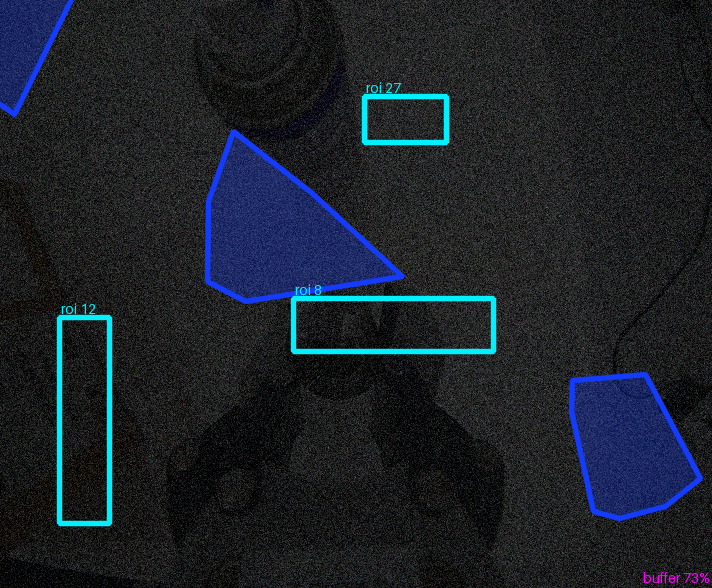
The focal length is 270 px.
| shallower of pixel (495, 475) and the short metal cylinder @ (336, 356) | pixel (495, 475) |
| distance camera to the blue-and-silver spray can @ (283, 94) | 7 cm |
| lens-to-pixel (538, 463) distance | 18 cm |
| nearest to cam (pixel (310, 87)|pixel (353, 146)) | pixel (310, 87) |
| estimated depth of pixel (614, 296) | 68 cm |
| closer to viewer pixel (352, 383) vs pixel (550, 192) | pixel (352, 383) |
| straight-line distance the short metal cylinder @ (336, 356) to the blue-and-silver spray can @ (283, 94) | 9 cm |
